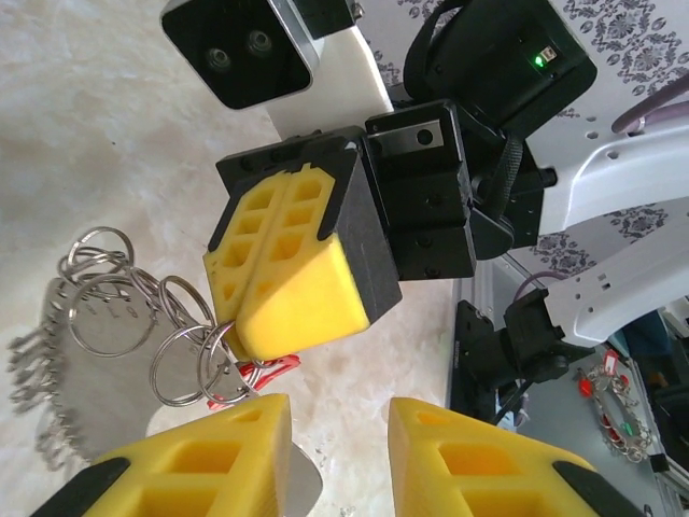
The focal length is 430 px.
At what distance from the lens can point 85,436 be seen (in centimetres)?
26.7

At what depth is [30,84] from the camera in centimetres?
36.6

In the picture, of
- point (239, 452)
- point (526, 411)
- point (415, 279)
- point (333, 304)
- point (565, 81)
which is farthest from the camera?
point (526, 411)

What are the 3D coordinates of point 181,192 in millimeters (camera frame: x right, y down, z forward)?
(-151, -68, 409)

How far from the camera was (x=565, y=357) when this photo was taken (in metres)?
0.449

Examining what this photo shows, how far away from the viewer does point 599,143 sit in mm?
255

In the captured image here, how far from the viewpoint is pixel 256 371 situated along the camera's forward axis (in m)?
0.134

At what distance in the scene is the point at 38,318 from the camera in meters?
0.284

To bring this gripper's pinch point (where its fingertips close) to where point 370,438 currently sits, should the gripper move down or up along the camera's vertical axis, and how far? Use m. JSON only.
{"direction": "down", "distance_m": 0.134}

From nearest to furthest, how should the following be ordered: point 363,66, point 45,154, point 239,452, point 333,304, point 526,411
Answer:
point 239,452
point 333,304
point 363,66
point 45,154
point 526,411

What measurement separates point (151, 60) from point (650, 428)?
1.028 meters

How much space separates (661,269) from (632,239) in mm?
431

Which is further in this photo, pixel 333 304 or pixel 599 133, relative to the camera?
pixel 599 133

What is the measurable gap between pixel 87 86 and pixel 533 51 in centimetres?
39.9

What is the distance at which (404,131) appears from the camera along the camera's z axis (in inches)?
6.23

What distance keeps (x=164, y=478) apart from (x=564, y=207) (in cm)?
26.9

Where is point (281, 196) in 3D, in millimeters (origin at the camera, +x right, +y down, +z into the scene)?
(-19, -22, 144)

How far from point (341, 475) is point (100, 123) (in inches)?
15.21

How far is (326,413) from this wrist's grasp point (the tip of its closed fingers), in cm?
31.0

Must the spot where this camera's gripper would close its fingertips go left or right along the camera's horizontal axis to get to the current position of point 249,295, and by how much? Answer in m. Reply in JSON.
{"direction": "left", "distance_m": 0.026}

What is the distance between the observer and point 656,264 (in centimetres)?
36.7

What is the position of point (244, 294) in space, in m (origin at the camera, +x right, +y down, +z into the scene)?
(-0.027, 0.009, 0.124)

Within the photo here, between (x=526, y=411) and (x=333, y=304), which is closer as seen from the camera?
(x=333, y=304)

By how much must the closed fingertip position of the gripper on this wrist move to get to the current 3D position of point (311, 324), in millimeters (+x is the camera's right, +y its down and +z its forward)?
(-8, -16, 30)

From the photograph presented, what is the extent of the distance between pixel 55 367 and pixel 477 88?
11.95 inches

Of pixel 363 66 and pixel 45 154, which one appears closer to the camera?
pixel 363 66

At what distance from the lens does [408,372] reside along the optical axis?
1.575 ft
